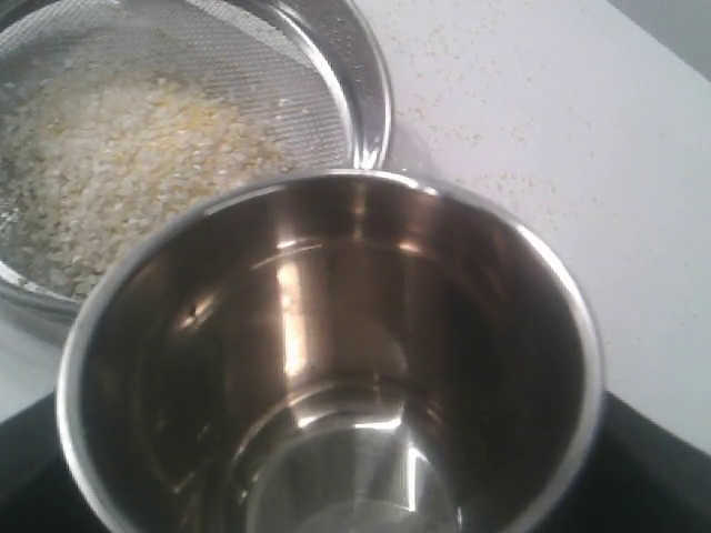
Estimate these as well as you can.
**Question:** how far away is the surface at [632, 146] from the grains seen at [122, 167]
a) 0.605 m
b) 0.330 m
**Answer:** b

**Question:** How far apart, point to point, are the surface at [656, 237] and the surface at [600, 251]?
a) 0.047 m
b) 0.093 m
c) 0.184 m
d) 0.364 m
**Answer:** a

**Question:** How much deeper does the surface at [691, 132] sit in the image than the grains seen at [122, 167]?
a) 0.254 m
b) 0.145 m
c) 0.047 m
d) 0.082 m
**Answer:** b

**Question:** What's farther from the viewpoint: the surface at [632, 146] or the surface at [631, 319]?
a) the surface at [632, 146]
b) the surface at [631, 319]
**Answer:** a

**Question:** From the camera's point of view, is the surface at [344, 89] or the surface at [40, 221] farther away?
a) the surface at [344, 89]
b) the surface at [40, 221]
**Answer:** a

